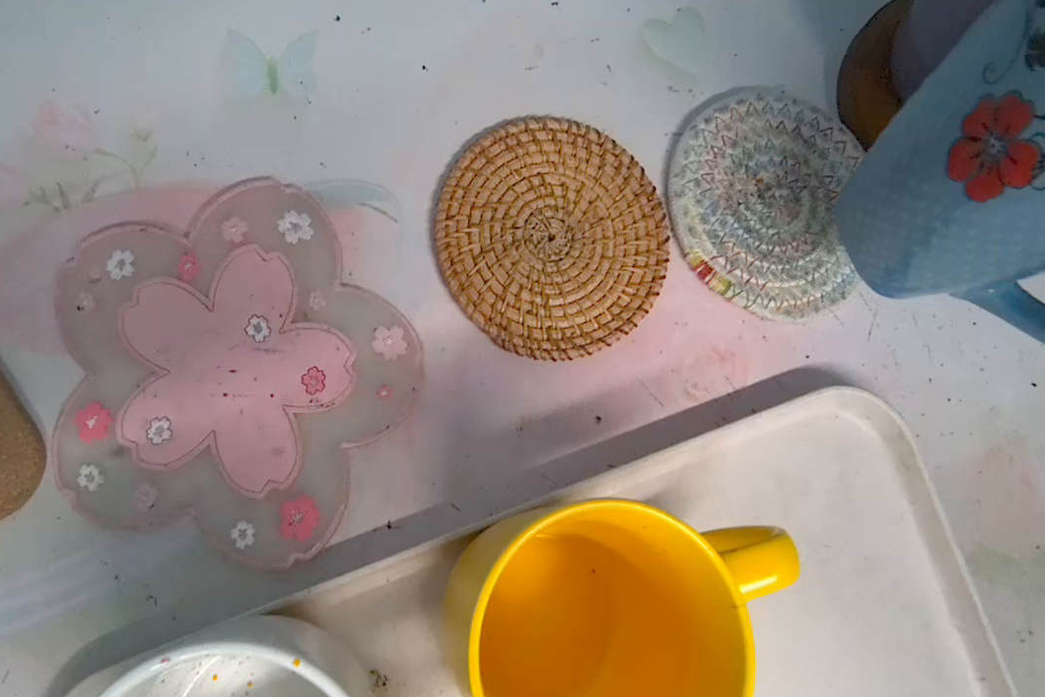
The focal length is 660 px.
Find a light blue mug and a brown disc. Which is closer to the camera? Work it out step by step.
Light blue mug: pixel (1039, 137), depth ≈ 17.2 cm
Brown disc: pixel (552, 215), depth ≈ 30.0 cm
Compare the depths: 17.2 < 30.0
Closer to the camera: light blue mug
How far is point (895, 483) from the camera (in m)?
0.30
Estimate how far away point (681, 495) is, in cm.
29.0
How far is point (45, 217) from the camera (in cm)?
27.9
